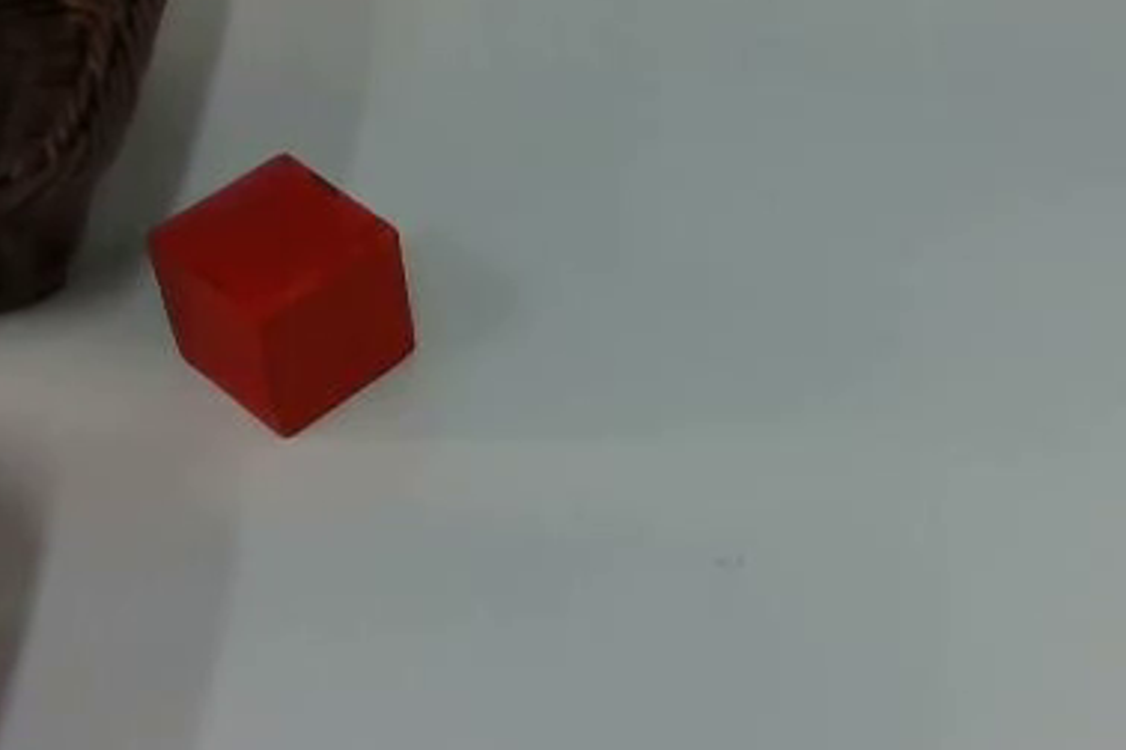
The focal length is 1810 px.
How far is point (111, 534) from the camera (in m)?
0.49
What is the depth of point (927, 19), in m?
0.64
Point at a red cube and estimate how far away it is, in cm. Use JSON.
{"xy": [281, 275], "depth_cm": 49.0}
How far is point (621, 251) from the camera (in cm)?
56.6
